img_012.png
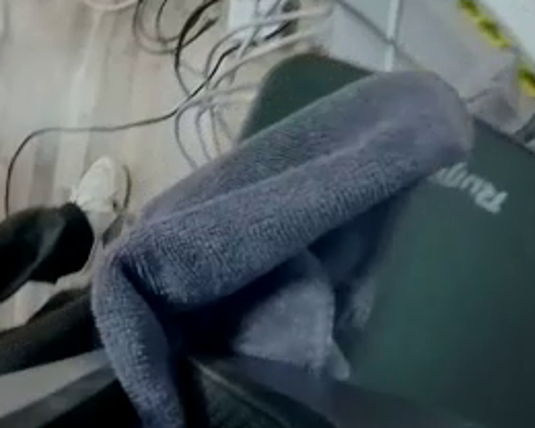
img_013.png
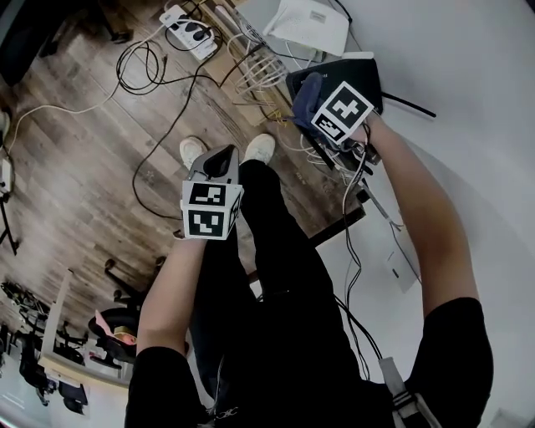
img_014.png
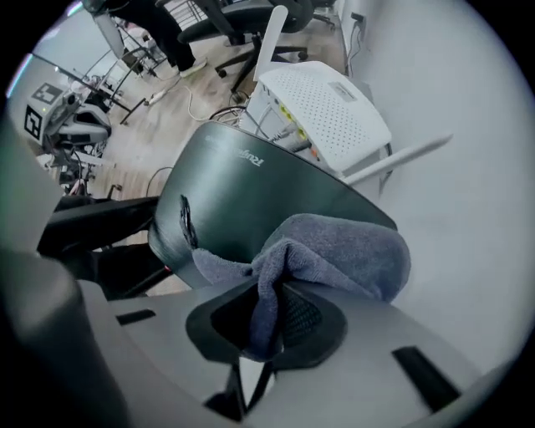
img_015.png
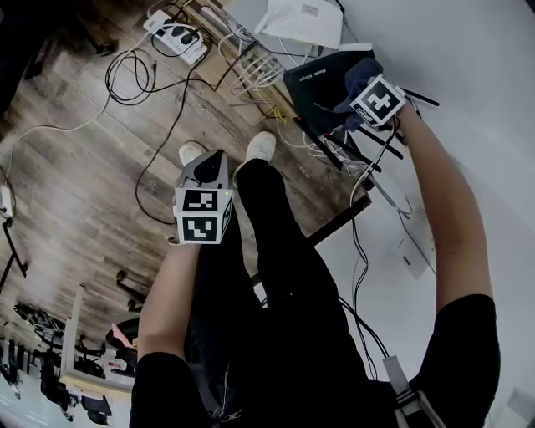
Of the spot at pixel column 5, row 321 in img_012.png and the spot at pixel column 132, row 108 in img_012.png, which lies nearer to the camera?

the spot at pixel column 132, row 108 in img_012.png

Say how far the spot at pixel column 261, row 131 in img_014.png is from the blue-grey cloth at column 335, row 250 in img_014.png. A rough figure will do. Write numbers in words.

seventeen centimetres

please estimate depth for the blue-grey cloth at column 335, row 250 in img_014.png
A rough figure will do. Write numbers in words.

nine centimetres

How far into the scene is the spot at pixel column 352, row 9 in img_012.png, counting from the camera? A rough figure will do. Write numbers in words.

fifteen centimetres

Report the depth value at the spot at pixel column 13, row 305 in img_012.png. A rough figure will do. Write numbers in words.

seventy-one centimetres

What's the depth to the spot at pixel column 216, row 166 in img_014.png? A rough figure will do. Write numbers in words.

eleven centimetres

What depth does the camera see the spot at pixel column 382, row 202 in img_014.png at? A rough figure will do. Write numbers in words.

eighteen centimetres

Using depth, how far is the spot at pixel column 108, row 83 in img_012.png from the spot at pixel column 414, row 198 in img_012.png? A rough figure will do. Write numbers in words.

seventy-four centimetres

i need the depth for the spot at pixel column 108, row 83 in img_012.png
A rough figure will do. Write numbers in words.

sixty-three centimetres

